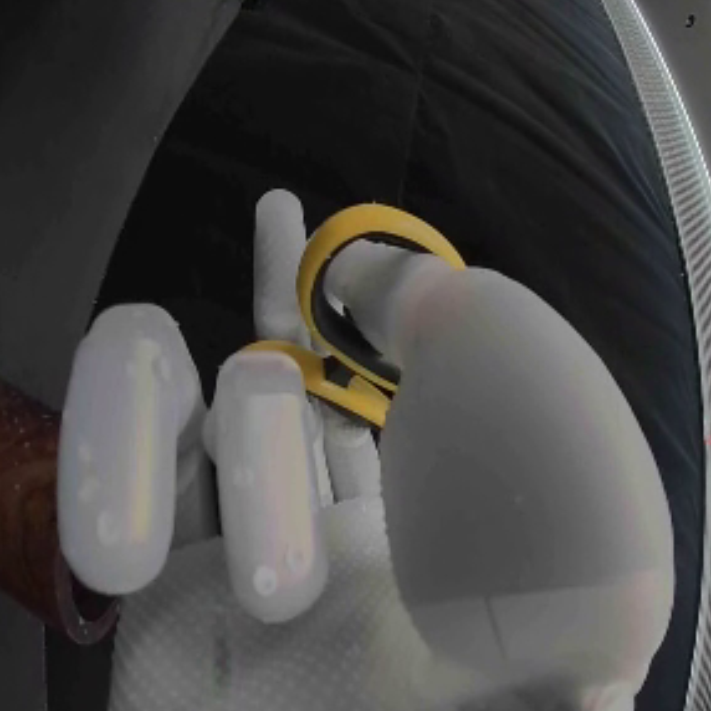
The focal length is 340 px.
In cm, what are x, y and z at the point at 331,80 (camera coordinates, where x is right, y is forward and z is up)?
(-6.6, 67.5, 50.6)

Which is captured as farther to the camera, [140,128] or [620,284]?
[620,284]

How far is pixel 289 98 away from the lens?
0.633m

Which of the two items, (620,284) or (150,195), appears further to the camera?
(620,284)

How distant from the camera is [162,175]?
535mm

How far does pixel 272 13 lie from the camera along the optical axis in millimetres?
671

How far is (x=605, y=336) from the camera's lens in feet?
2.541

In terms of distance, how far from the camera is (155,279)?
0.503 m

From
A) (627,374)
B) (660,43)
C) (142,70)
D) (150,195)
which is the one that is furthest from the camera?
(660,43)

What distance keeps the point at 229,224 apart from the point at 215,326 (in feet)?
0.488

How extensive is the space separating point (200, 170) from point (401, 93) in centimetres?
50.5

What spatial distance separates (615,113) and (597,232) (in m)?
0.734

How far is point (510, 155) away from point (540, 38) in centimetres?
74.1

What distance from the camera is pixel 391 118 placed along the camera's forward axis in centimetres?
70.4

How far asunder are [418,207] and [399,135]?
0.160 m

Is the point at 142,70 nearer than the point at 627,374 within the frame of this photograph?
Yes

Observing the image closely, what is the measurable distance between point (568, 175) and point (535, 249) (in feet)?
1.096

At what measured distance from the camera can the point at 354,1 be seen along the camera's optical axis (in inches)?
30.03

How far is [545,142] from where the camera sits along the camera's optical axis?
857 mm

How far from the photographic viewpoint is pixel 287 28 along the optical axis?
672mm

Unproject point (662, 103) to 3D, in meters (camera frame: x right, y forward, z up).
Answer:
(1.553, 1.054, 1.040)

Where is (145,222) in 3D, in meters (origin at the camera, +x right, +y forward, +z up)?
(-0.373, 0.513, 0.180)

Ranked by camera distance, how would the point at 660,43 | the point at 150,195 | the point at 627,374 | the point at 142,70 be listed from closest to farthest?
the point at 142,70, the point at 150,195, the point at 627,374, the point at 660,43
